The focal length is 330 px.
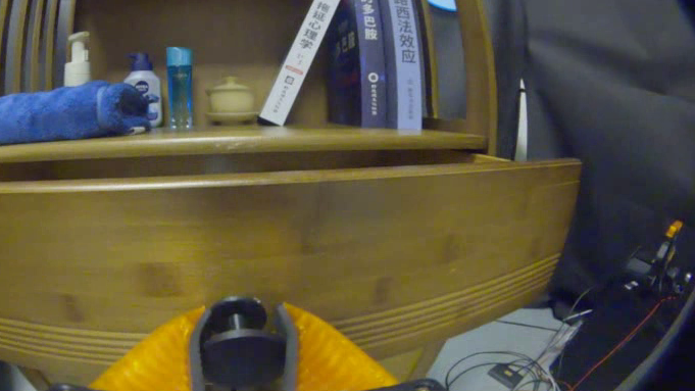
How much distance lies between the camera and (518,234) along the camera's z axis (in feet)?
0.713

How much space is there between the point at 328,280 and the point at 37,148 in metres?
0.257

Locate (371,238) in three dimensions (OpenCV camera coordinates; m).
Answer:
(0.013, 0.024, 0.166)

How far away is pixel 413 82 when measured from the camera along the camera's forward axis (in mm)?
387

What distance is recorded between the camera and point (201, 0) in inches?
18.35

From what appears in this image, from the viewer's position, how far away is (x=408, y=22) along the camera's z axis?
36.6 cm

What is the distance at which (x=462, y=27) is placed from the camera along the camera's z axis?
31.9cm

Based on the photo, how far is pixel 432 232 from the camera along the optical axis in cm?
18.2

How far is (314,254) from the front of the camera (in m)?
0.156

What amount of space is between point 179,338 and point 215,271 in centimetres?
4.1

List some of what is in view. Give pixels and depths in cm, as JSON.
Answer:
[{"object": "drawer", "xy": [217, 246], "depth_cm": 13.8}, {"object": "blue towel", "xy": [58, 112], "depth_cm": 20.5}, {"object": "desk", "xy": [217, 144], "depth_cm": 22.9}]

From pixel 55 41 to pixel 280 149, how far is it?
1.479 feet

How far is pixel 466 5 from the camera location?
11.79 inches

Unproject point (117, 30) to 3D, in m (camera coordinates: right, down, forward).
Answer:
(-0.379, -0.343, 0.416)

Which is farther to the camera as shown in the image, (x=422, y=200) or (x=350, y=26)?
(x=350, y=26)

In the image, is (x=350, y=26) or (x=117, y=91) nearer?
(x=117, y=91)

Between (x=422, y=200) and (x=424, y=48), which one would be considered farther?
(x=424, y=48)

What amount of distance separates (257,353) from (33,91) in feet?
1.506
